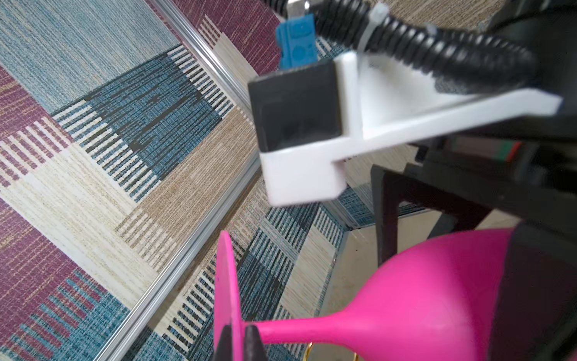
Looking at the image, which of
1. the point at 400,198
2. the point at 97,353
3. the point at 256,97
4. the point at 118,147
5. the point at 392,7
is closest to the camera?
the point at 256,97

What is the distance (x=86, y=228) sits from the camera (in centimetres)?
39.5

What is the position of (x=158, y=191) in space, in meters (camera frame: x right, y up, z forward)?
(-0.277, -0.022, 0.509)

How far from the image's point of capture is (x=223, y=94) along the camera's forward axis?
2.387 feet

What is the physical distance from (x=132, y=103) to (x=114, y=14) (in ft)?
0.729

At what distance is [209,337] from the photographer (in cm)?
50.0

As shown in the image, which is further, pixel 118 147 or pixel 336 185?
pixel 118 147

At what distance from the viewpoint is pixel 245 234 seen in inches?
25.27

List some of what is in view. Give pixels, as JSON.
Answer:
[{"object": "wine glass", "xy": [427, 318]}]

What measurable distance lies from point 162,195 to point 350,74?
1.696 ft

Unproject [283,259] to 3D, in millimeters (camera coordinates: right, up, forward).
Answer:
(-21, -199, 697)

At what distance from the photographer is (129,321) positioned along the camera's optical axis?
0.366 m

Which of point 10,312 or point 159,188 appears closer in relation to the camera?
point 10,312

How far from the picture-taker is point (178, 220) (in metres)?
0.524

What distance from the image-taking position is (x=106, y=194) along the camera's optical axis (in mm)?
434

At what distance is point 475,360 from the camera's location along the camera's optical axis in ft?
0.340

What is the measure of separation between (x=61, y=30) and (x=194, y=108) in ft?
0.987

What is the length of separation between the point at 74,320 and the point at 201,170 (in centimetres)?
36.3
